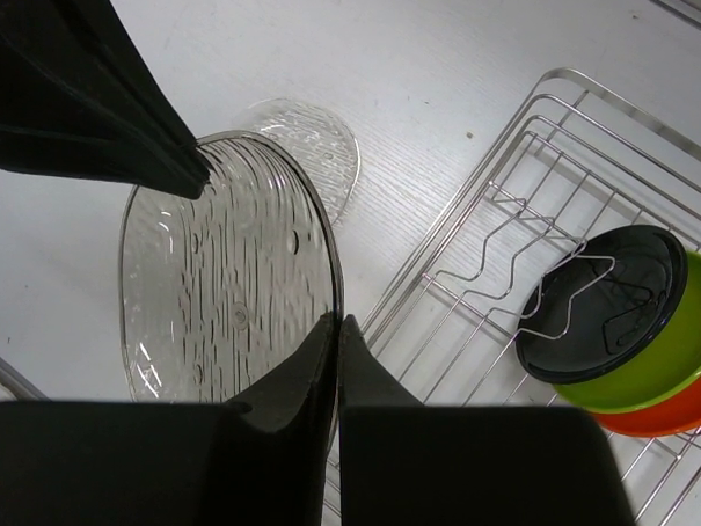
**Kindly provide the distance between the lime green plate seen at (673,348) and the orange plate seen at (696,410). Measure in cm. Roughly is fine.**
4 centimetres

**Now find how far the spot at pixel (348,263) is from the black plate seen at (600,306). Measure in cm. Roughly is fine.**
23 centimetres

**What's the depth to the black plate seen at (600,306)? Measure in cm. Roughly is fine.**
35 centimetres

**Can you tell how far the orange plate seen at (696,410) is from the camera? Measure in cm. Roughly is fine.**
29 centimetres

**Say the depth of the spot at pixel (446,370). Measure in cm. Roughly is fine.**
43 centimetres

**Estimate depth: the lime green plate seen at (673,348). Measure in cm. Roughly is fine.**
30 centimetres

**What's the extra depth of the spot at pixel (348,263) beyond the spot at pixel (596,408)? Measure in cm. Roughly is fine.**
14 centimetres

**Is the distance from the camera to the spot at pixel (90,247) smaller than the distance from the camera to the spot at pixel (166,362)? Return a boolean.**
false

